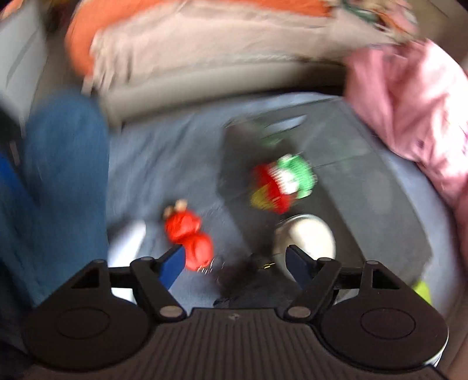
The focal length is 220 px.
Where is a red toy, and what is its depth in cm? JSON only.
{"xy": [182, 226], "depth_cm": 29.9}
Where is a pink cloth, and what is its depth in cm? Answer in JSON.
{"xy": [408, 91], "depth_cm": 37.2}
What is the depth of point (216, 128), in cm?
40.6
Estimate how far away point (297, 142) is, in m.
0.439
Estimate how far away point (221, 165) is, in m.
0.378
